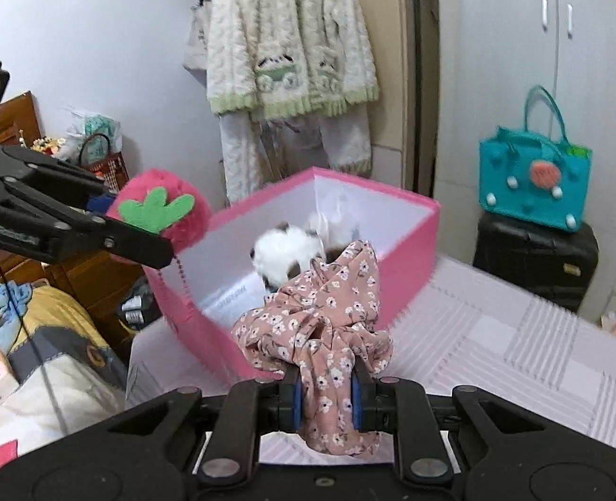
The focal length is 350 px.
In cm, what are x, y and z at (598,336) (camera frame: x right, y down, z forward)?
(37.2, 9.9, 32.9)

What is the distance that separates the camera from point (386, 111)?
1219 mm

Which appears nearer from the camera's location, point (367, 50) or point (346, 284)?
point (346, 284)

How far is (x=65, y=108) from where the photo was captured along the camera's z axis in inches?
41.20

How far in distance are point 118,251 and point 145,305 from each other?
38.70 inches

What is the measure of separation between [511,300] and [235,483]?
451 millimetres

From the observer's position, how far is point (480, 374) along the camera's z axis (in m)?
0.32

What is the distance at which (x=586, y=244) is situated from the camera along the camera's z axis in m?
0.71

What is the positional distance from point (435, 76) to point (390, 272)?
94.0 centimetres

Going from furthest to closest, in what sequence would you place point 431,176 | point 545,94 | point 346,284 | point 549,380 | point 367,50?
point 431,176 → point 367,50 → point 545,94 → point 549,380 → point 346,284

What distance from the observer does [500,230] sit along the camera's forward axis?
819 millimetres

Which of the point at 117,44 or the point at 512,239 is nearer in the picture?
the point at 512,239

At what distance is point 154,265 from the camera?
0.18 metres

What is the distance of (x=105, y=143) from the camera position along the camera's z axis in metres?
1.13

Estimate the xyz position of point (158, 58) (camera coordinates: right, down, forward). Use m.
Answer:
(-0.627, -0.818, 1.232)

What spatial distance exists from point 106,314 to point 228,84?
86.1 centimetres

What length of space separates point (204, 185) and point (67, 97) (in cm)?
79.0

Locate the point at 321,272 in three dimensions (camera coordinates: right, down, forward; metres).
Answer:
(0.006, 0.010, 0.163)

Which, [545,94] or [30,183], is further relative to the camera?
[545,94]

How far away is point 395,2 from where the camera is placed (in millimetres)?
963

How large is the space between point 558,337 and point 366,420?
0.39m

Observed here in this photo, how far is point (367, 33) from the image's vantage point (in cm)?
100.7

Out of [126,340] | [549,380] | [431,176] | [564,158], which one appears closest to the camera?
[549,380]
